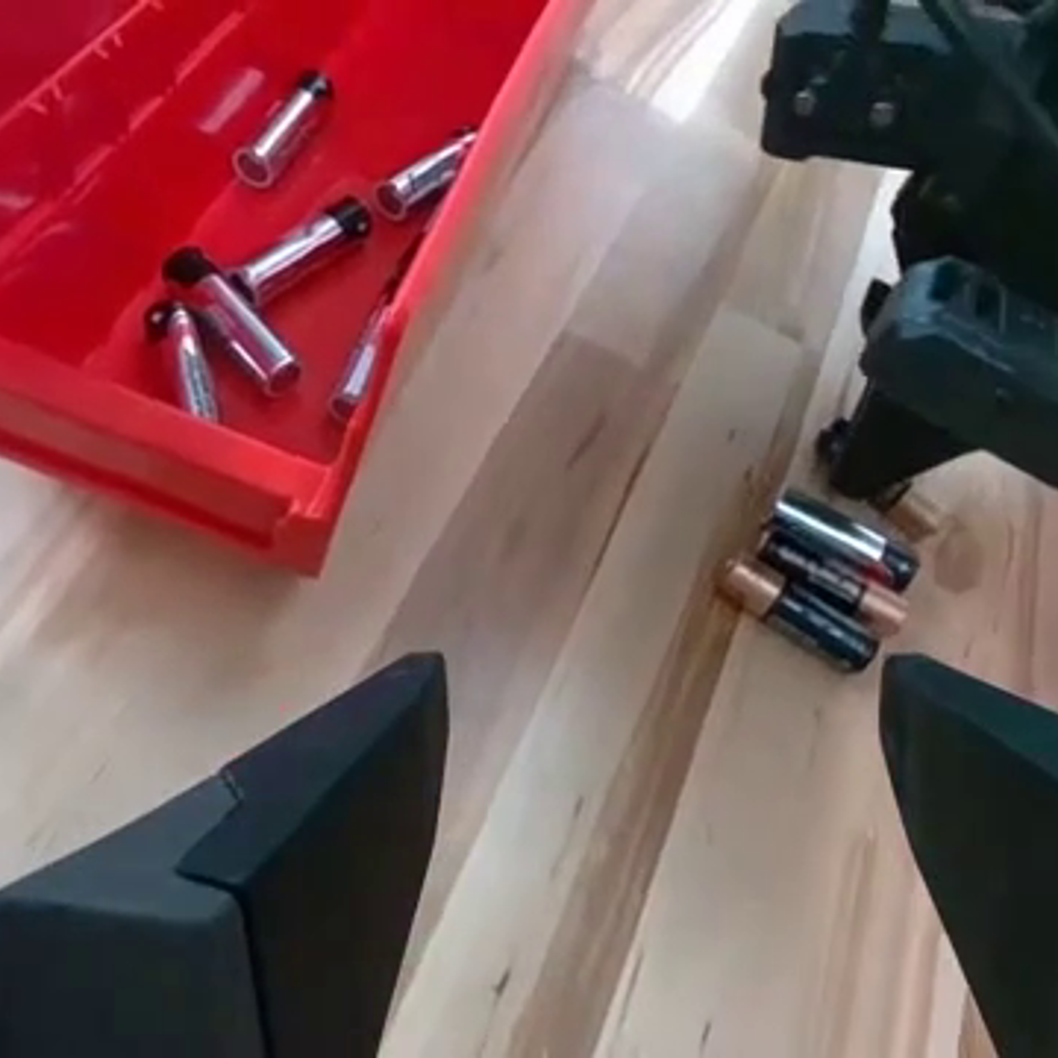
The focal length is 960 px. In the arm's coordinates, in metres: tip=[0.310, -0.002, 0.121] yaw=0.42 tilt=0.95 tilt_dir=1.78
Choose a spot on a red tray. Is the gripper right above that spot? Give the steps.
Red tray: pixel (39, 121)
Going straight down, the gripper lands at: (471, 925)
Offset right in the picture ≈ -0.119 m
Offset up in the picture ≈ 0.143 m
Picture right, in the arm's axes = (cos(yaw), sin(yaw)) = (cos(0.42), sin(0.42)) = (0.913, 0.408)
Picture up, in the arm's axes = (-sin(yaw), cos(yaw)) = (-0.408, 0.913)
Move = offset right × picture right + offset up × picture up = -0.119 × (0.913, 0.408) + 0.143 × (-0.408, 0.913) = (-0.167, 0.082) m
New position = tip + move = (0.310, -0.002) + (-0.167, 0.082) = (0.143, 0.080) m
Length of the move = √((-0.167)² + 0.082²) = 0.186 m
Lined up (within 0.02 m)? 0.186 ≥ 0.02, so no
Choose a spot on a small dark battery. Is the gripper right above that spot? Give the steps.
Small dark battery: pixel (756, 589)
Going straight down, the gripper lands at: (471, 925)
Offset right in the picture ≈ 0.075 m
Offset up in the picture ≈ 0.095 m
Picture right, in the arm's axes = (cos(yaw), sin(yaw)) = (cos(0.42), sin(0.42)) = (0.913, 0.408)
Picture up, in the arm's axes = (-sin(yaw), cos(yaw)) = (-0.408, 0.913)
Move = offset right × picture right + offset up × picture up = 0.075 × (0.913, 0.408) + 0.095 × (-0.408, 0.913) = (0.030, 0.117) m
New position = tip + move = (0.310, -0.002) + (0.030, 0.117) = (0.340, 0.115) m
Length of the move = √(0.030² + 0.117²) = 0.121 m
Lined up (within 0.02 m)? 0.121 ≥ 0.02, so no
